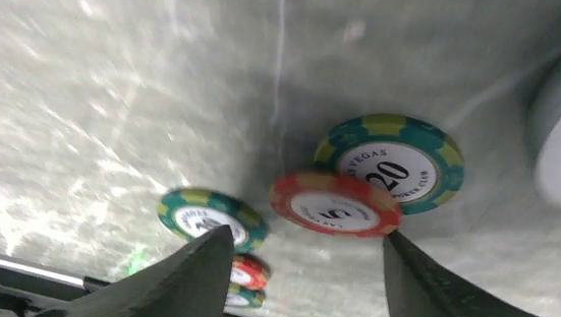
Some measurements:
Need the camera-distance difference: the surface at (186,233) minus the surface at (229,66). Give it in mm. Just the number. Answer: 73
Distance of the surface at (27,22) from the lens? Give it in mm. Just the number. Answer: 108
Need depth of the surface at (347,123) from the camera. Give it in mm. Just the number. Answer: 108
